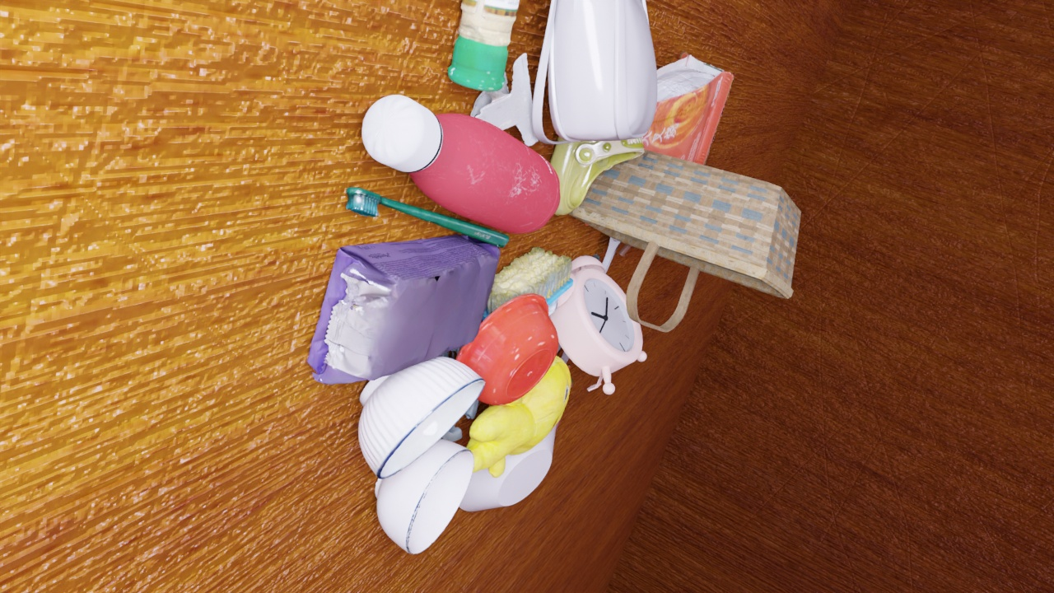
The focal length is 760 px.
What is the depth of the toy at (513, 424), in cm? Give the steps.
Edge pixels: (473, 458), (570, 376)
Real span ~ 14.7 cm
Apparent span = sqrt((570 - 473)**2 + (458 - 376)**2) = 127 px
Distance from the camera = focal length * real span / apparent span = 760 * 14.7 / 127 = 88.0 cm
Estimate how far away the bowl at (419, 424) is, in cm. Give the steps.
Edge pixels: (367, 464), (475, 371)
Real span ~ 12.0 cm
Apparent span = sqrt((475 - 367)**2 + (464 - 371)**2) = 143 px
Distance from the camera = focal length * real span / apparent span = 760 * 12.0 / 143 = 63.8 cm
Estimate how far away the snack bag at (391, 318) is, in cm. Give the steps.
Edge pixels: (320, 310), (485, 310)
Real span ~ 13.1 cm
Apparent span = 485 - 320 = 165 px
Distance from the camera = focal length * real span / apparent span = 760 * 13.1 / 165 = 60.3 cm
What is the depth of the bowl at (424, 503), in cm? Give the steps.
Edge pixels: (378, 520), (473, 457)
Real span ~ 11.3 cm
Apparent span = sqrt((473 - 378)**2 + (520 - 457)**2) = 114 px
Distance from the camera = focal length * real span / apparent span = 760 * 11.3 / 114 = 75.3 cm
